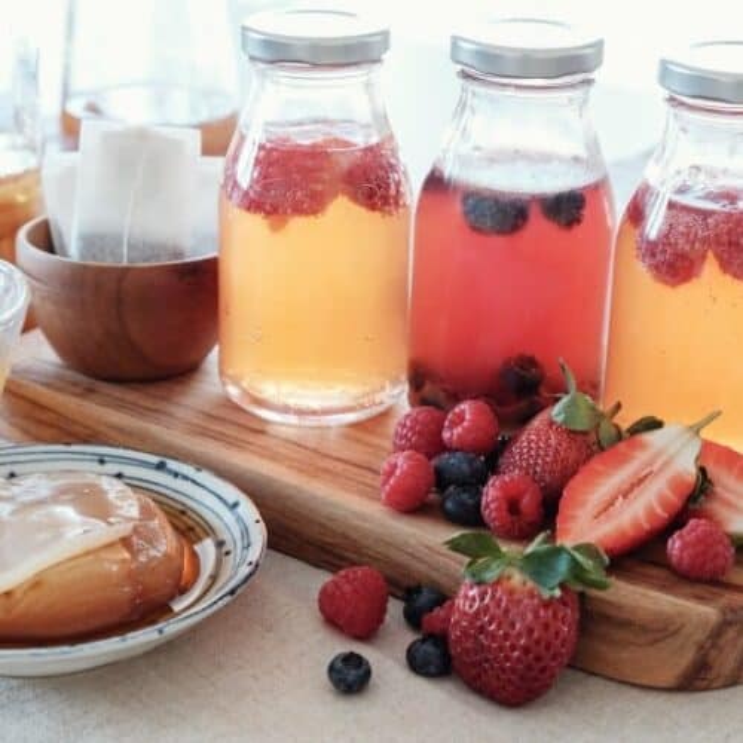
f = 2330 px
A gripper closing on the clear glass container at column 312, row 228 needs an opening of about 6.2 centimeters.
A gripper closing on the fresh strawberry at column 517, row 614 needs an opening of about 3.6 centimeters.
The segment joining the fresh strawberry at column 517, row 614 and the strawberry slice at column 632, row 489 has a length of 6.9 centimeters.
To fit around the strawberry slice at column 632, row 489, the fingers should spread 2.9 centimeters.
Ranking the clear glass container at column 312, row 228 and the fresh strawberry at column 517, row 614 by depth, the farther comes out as the clear glass container.
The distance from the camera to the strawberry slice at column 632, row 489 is 70.2 centimeters.
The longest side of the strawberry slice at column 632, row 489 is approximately 6.1 centimeters.
